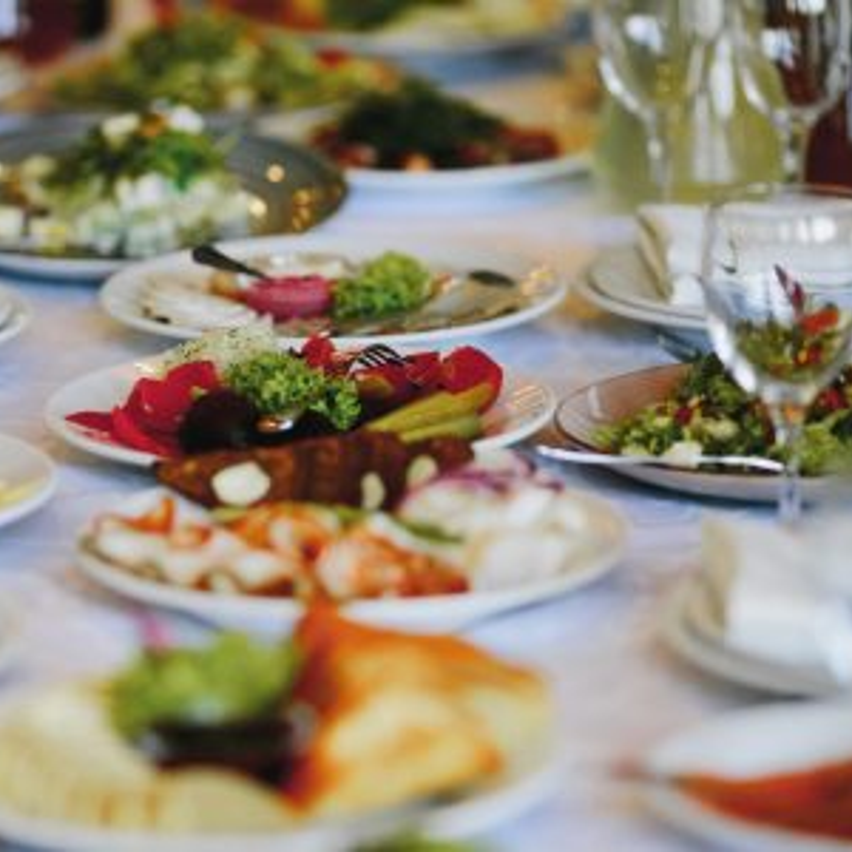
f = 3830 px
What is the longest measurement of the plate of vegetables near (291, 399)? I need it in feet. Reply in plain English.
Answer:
At its longest, the plate of vegetables near (291, 399) measures roughly 0.9 ft.
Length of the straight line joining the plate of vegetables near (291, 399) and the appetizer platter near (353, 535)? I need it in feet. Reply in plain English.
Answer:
The distance separating the plate of vegetables near (291, 399) and the appetizer platter near (353, 535) is roughly 0.8 ft.
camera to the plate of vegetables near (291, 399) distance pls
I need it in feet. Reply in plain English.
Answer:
The distance between the lens and the plate of vegetables near (291, 399) is 6.8 ft.
